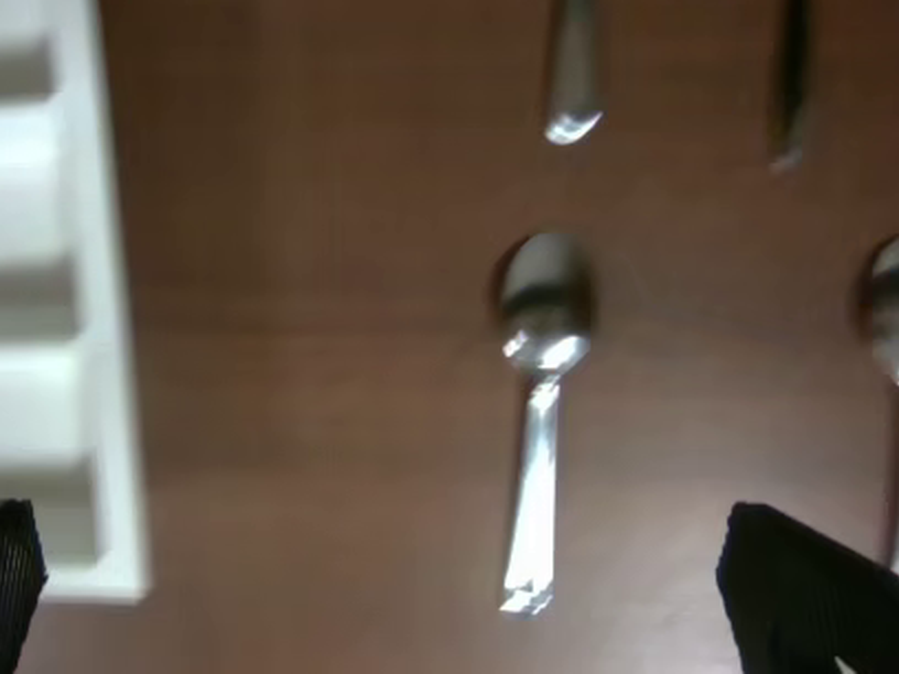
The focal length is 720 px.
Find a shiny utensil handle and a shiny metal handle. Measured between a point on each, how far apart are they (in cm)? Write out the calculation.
Shiny utensil handle: pixel (527, 578), depth ≈ 34.9 cm
Shiny metal handle: pixel (578, 109), depth ≈ 32.3 cm
Difference in the image plane ≈ 22.4 cm
Depth difference = 34.9 − 32.3 = 2.6 cm
Straight-line distance = √(difference in the image plane² + depth difference²) = √(22.4² + 2.6²) = 22.6 cm
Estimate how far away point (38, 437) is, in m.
0.366
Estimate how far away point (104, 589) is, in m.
0.311
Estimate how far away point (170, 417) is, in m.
0.361
